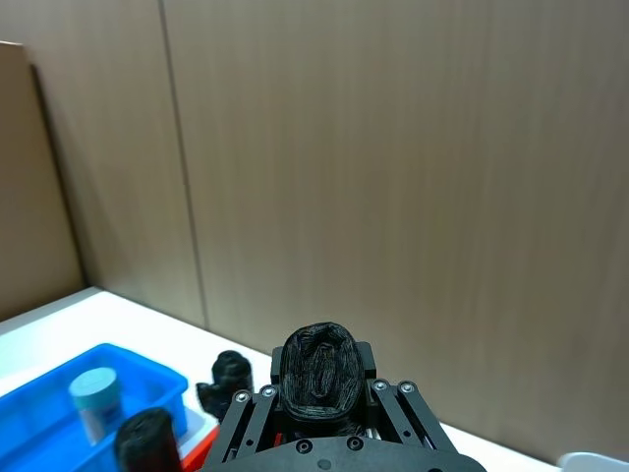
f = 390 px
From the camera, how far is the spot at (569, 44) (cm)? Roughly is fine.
I'd say 31 cm.

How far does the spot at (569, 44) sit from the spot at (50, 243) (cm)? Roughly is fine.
About 96 cm, straight-line.

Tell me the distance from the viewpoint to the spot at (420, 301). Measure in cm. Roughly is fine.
It's 45 cm away.

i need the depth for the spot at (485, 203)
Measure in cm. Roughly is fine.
Close to 38 cm.

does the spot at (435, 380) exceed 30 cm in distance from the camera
Yes

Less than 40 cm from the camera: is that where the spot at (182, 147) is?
No

